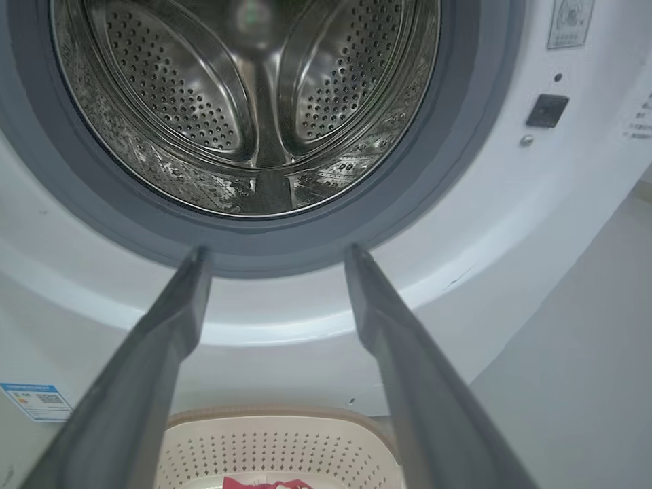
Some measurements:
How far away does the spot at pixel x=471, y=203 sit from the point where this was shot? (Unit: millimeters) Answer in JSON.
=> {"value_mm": 291}
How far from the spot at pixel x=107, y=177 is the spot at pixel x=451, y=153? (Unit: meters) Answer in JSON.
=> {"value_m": 0.286}
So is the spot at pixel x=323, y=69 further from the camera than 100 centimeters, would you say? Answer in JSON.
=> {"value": false}
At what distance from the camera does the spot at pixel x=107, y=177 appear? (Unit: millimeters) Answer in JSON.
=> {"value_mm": 273}
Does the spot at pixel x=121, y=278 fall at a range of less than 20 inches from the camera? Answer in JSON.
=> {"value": true}
